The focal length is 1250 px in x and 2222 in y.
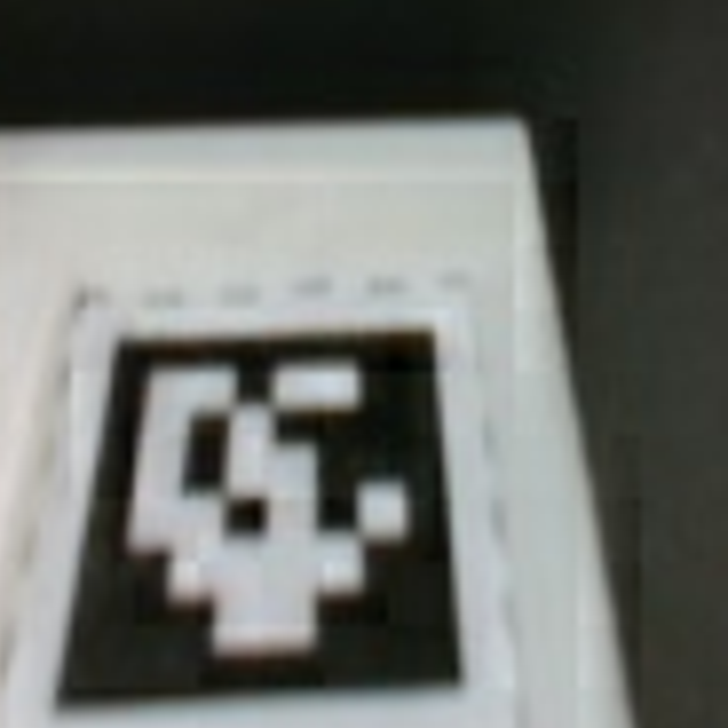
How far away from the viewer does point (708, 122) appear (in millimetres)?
104

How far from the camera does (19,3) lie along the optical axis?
102 mm

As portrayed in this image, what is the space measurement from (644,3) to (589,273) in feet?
0.047

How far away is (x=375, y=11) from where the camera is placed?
0.102m

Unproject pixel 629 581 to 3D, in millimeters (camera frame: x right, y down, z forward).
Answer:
(24, 11, 115)

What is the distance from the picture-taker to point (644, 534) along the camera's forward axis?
114 mm

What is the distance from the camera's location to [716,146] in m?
0.104

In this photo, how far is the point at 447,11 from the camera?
0.333 ft

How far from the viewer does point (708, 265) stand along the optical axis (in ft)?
0.351

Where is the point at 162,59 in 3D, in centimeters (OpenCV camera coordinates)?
(-1.7, -1.4, 10.3)

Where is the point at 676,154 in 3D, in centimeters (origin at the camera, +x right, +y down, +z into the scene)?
(2.6, -1.0, 10.4)

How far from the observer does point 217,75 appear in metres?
0.103

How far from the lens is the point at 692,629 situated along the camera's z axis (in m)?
0.117
